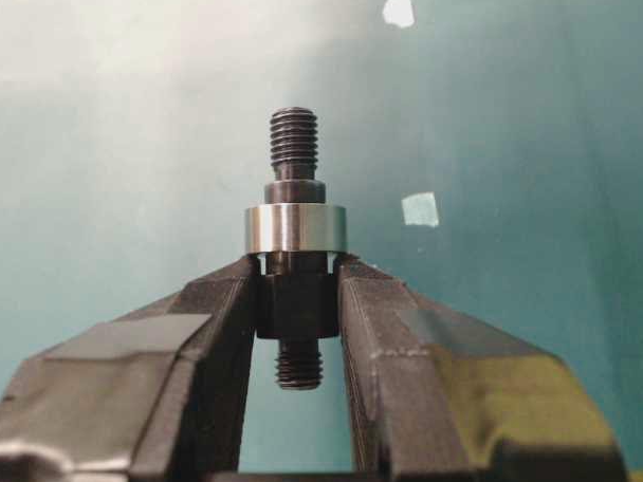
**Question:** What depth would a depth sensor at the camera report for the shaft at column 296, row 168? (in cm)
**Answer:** 16.2 centimeters.

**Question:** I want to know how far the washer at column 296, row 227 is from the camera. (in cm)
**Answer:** 15.7 centimeters.

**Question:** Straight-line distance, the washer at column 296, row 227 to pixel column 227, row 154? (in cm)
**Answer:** 10.8 centimeters.

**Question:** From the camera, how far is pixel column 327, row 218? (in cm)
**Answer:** 15.9 centimeters.

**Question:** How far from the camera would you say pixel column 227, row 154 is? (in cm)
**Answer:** 25.7 centimeters.

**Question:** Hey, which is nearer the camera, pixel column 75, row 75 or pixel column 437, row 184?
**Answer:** Pixel column 437, row 184.

